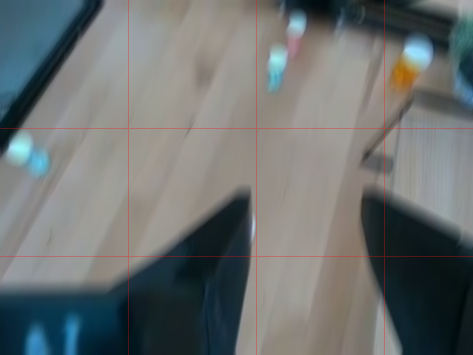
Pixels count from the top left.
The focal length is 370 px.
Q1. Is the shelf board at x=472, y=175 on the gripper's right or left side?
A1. right

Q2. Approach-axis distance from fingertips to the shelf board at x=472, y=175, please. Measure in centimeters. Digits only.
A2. 25.8

